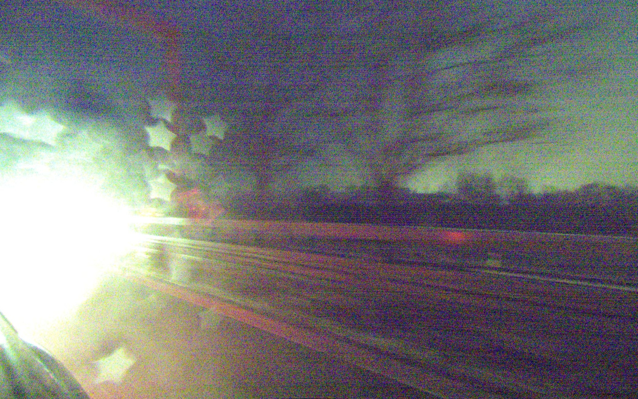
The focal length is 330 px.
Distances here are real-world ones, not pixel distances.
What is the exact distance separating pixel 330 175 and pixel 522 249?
10.7 m

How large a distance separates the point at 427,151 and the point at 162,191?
8.49m

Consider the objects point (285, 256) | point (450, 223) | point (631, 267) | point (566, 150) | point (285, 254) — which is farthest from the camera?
point (285, 256)

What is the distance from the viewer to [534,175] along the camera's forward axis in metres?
11.2

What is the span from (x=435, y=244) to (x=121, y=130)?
2563 cm

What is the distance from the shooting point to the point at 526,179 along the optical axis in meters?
12.1

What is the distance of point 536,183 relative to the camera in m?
12.2

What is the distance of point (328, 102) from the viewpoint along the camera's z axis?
158cm

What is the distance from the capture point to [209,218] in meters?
6.66

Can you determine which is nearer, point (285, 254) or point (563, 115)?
point (563, 115)

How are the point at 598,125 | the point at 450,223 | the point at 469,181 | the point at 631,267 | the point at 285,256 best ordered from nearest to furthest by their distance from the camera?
the point at 631,267 < the point at 450,223 < the point at 598,125 < the point at 469,181 < the point at 285,256

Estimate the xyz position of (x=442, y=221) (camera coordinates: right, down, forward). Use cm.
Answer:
(141, 24, 363)

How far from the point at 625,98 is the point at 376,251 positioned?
692 centimetres

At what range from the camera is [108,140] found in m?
20.7

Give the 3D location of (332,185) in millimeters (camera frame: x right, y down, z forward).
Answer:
(756, -508, 13639)

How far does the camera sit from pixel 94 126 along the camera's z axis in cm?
2082

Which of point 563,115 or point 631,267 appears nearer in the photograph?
point 631,267

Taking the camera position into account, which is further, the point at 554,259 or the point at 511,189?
the point at 511,189

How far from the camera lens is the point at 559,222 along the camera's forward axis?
303cm

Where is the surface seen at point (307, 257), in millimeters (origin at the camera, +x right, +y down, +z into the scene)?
(-403, 3759, 21709)

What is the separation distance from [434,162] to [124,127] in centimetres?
2222

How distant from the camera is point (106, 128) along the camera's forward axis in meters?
20.2

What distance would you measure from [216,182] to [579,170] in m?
19.3
